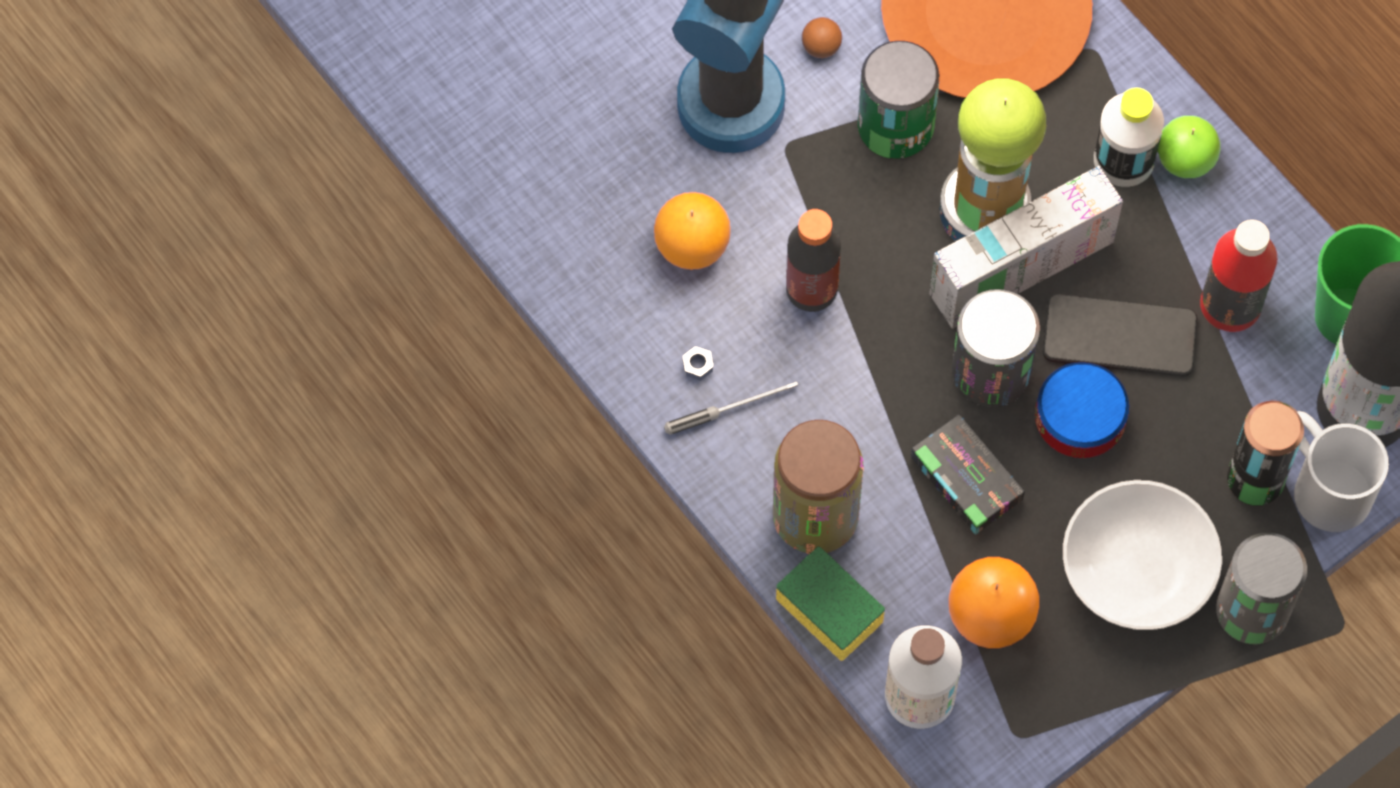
Input: Give me the depth of the box near (967, 474). In metres, please.
Output: approximately 3.39 m
Input: From the camera, how far is the bottle near (1129, 138) (metres)?
Output: approximately 3.44 m
Input: If I'm looking through this camera, how far away is the nut near (697, 355) (metres)?
Output: approximately 3.46 m
